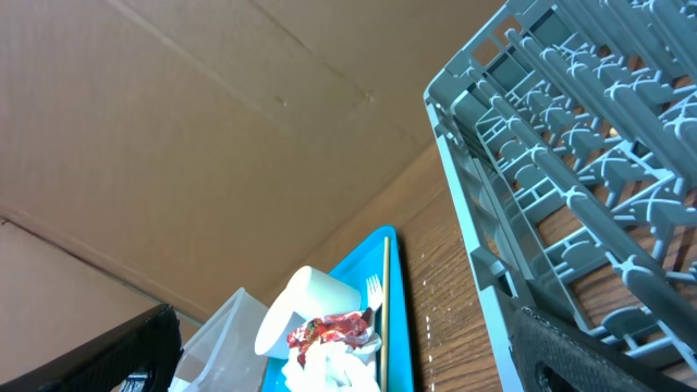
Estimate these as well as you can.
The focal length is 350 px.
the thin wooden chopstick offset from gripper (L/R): 2.0 inches right
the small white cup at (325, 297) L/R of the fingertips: left
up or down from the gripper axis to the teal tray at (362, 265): down
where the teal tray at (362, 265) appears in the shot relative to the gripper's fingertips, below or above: above
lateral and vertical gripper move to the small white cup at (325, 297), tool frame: 1.1 inches left, then 9.4 inches down
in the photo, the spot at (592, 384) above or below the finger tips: below
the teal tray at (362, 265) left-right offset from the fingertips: 0.9 inches right
